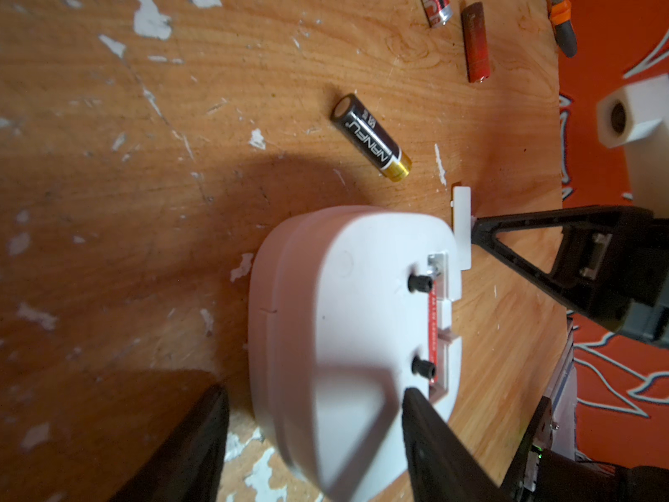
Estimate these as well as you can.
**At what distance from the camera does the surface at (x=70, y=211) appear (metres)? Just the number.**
0.067

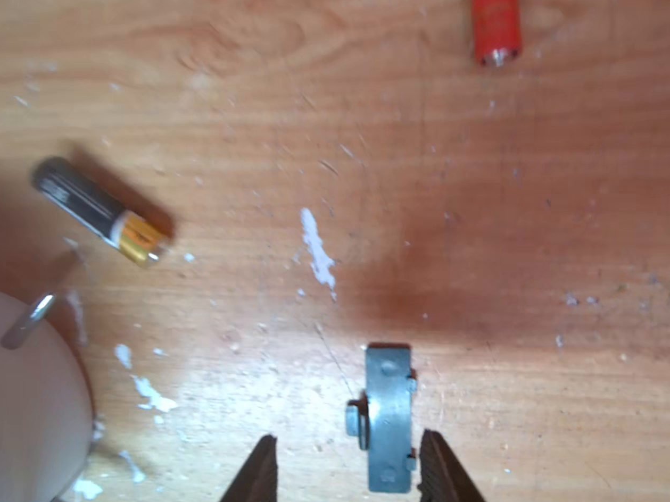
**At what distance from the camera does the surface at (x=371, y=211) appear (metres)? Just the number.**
0.128

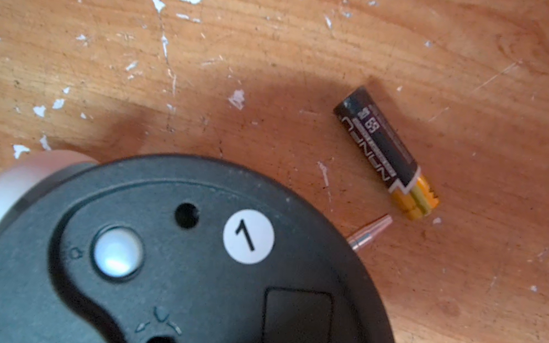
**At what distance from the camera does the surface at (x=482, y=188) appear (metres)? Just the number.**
0.142

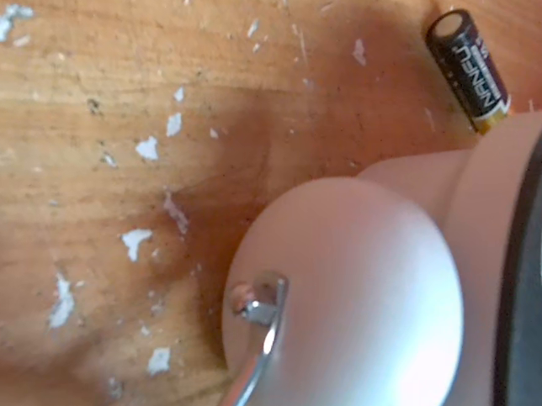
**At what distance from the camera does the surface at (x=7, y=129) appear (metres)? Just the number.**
0.088

